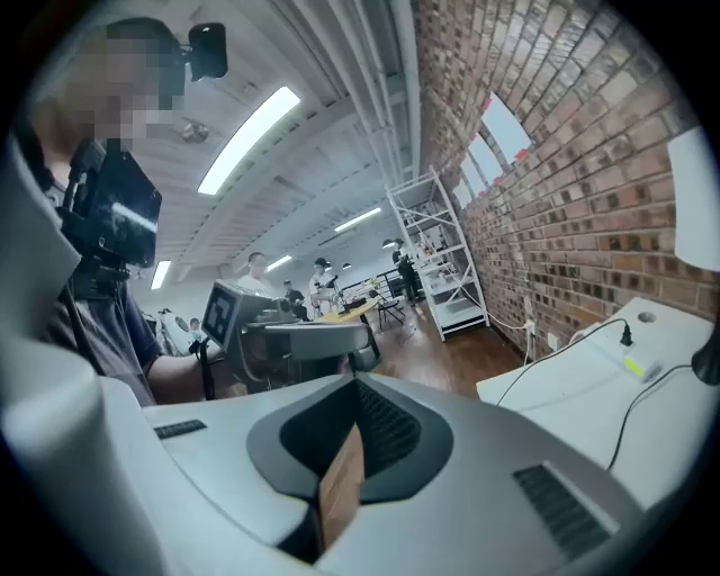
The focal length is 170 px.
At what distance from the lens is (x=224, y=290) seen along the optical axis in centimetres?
14.9

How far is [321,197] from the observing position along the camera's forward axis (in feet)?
10.137

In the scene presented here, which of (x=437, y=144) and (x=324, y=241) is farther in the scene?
(x=324, y=241)

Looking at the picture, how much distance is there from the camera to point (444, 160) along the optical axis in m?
1.261

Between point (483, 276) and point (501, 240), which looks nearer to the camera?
point (501, 240)

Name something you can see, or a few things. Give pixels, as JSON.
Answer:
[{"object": "plug", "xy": [626, 334]}]

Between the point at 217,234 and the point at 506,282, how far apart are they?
13.739 feet

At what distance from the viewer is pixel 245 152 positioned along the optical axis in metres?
0.993

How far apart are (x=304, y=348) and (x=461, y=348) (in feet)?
6.208

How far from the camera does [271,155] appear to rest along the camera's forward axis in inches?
66.46

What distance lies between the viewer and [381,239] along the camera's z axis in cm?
427.5

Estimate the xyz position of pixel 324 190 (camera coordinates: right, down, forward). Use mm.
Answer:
(-649, -1867, 3023)

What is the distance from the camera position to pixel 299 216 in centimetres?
332.5

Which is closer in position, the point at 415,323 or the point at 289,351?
the point at 289,351

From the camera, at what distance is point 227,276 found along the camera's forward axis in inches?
157.13

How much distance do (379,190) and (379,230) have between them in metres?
1.121

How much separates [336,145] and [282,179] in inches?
38.05

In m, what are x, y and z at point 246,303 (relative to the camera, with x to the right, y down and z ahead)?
(-0.111, 0.016, 0.152)
